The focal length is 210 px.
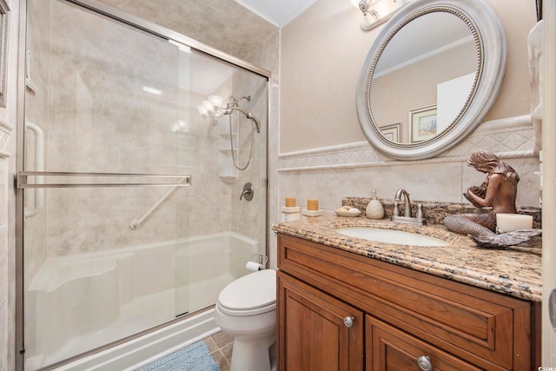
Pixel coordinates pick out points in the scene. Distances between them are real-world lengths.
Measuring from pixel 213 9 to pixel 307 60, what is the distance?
2.63 ft

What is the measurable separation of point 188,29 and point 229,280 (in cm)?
225

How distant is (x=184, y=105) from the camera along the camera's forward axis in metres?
1.81

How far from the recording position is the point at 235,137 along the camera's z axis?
2125 millimetres

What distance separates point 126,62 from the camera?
5.54ft

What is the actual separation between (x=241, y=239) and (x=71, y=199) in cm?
133

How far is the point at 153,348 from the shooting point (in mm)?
1292

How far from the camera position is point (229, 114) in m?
2.09

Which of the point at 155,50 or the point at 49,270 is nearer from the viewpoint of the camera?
the point at 49,270

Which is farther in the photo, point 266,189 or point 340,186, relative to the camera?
point 266,189

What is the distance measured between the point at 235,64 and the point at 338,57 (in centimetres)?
84

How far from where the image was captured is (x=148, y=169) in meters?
1.76

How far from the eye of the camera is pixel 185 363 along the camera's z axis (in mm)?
1232

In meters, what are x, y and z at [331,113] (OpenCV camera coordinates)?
(0.35, -0.48, 1.38)

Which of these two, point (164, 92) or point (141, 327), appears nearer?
point (141, 327)

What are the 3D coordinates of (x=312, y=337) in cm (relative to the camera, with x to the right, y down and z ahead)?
(13, 57, 78)

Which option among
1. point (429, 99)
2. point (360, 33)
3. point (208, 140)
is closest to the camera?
point (429, 99)

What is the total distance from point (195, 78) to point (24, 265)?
1583 millimetres

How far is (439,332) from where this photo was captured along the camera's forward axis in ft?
1.58

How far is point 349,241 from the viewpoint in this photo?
0.67m

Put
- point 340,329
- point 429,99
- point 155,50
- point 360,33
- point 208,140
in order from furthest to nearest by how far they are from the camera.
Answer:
point 208,140
point 155,50
point 360,33
point 429,99
point 340,329

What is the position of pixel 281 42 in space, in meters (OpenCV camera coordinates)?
(0.03, -1.21, 1.75)

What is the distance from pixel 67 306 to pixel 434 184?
224cm
